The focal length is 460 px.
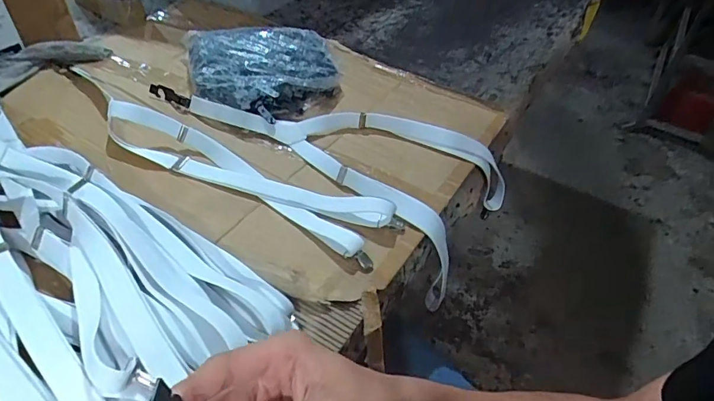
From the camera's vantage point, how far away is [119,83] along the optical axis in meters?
0.754

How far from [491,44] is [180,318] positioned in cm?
96.4

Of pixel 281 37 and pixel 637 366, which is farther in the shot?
pixel 637 366

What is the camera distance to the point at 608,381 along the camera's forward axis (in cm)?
133.6

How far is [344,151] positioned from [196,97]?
0.794 ft

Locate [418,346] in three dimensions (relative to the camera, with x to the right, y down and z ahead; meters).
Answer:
(0.178, 0.420, 1.327)

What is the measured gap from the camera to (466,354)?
1.344 meters

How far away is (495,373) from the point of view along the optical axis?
131.2cm

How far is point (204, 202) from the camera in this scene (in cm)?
60.3

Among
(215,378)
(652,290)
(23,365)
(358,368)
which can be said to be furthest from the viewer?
(652,290)

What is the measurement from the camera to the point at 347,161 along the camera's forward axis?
0.691m

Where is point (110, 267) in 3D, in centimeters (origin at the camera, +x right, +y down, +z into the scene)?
(-24.0, 6.5, 44.9)

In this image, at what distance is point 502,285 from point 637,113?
1578mm

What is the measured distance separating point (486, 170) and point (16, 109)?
0.729 m

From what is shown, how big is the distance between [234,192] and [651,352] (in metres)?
1.424

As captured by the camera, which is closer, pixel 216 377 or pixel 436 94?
pixel 216 377

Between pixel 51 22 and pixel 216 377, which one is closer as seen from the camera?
pixel 216 377

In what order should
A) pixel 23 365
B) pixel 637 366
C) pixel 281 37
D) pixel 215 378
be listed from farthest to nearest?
pixel 637 366 > pixel 281 37 > pixel 23 365 > pixel 215 378

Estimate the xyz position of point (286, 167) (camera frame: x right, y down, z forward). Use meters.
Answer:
(-0.103, -0.049, 0.677)

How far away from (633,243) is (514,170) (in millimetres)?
516

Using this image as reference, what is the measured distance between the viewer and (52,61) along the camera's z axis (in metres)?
0.780

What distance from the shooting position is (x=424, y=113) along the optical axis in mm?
833

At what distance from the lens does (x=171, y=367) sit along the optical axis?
0.392 meters
